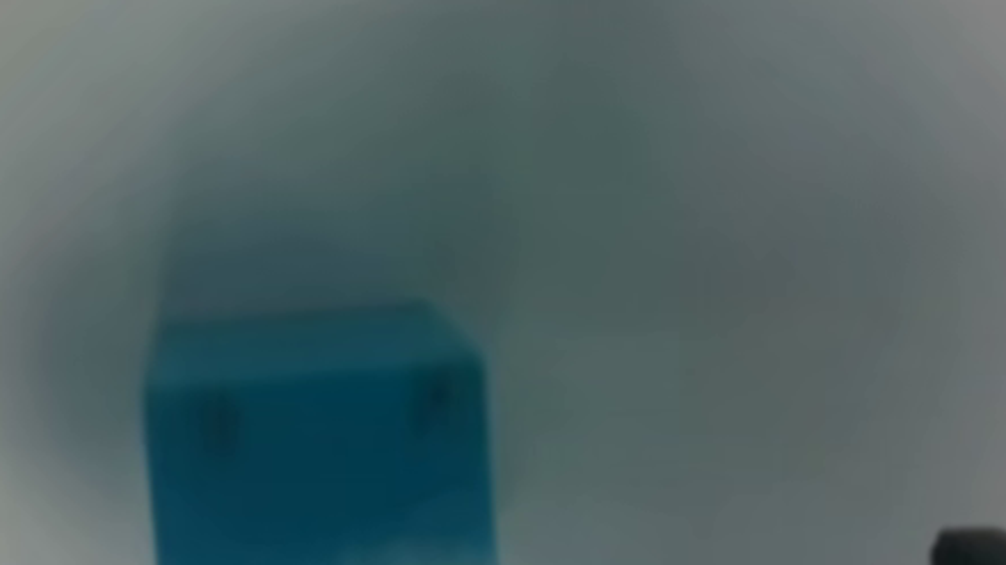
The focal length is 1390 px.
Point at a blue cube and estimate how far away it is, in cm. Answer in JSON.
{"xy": [318, 442], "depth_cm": 15.8}
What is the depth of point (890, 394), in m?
0.21
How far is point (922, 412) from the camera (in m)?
0.21
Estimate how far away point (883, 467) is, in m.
0.21
